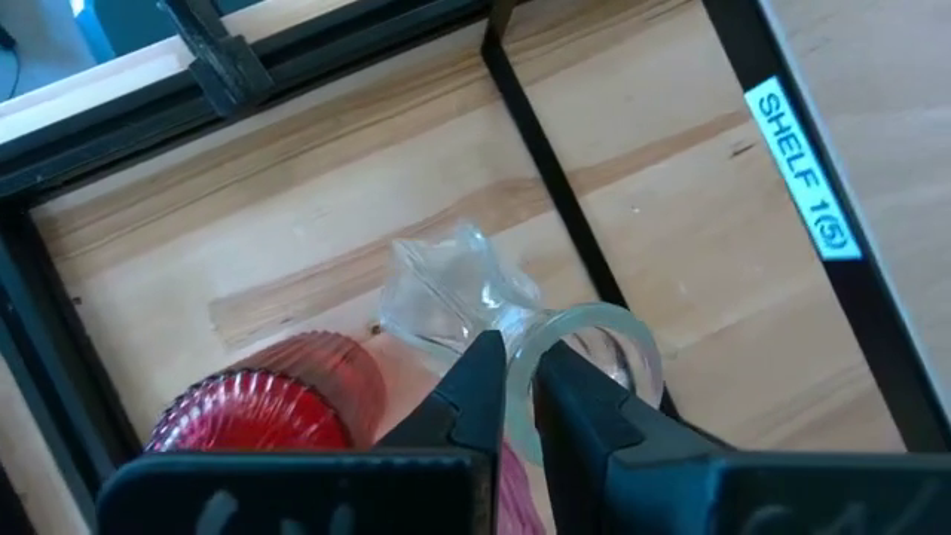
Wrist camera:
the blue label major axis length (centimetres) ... 4
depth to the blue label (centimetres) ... 9
